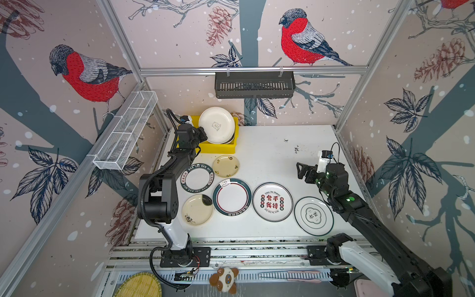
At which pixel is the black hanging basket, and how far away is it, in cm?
(255, 85), 108.6 cm
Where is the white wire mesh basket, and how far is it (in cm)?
(129, 124), 82.7 cm
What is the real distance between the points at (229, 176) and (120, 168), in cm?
50.9
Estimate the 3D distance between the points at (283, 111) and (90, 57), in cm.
101.2
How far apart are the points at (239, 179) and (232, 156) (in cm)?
16.0
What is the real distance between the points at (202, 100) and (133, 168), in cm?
54.8
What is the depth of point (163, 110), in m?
1.189
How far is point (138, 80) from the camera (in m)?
0.982
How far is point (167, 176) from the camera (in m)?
0.509
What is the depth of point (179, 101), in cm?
113.4
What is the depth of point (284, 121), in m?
1.254
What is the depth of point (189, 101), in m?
1.141
